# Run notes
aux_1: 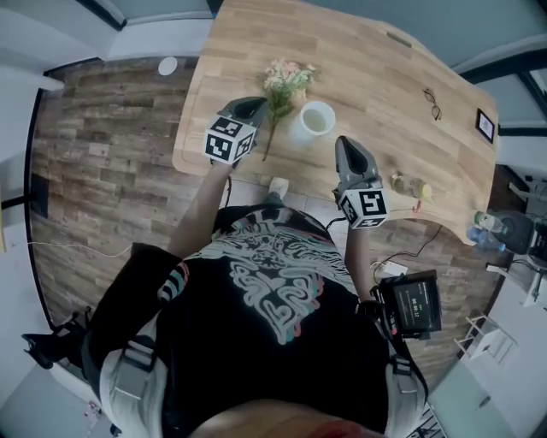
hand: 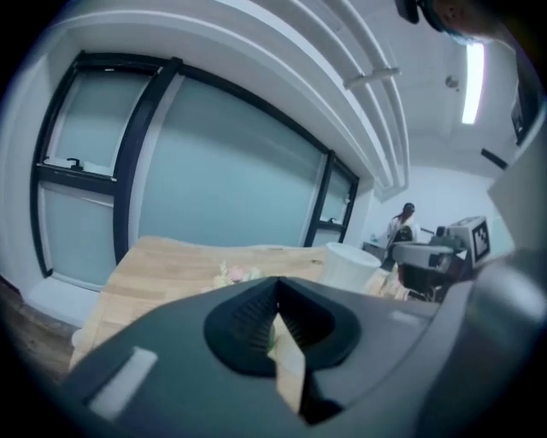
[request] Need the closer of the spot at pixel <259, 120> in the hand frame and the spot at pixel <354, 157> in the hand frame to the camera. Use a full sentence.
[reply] Out of the spot at pixel <259, 120> in the hand frame and the spot at pixel <354, 157> in the hand frame, closest to the camera is the spot at pixel <259, 120> in the hand frame.
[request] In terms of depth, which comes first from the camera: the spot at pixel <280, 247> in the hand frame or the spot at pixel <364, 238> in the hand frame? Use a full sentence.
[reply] The spot at pixel <280, 247> in the hand frame and the spot at pixel <364, 238> in the hand frame differ in depth, and the closer of them is the spot at pixel <280, 247> in the hand frame.
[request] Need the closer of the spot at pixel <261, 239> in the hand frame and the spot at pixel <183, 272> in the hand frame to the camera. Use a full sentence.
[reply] Measured from the camera, the closer of the spot at pixel <261, 239> in the hand frame and the spot at pixel <183, 272> in the hand frame is the spot at pixel <183, 272> in the hand frame.
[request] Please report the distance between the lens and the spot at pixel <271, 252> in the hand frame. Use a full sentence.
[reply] The picture puts the spot at pixel <271, 252> in the hand frame at a depth of 70.9 cm.
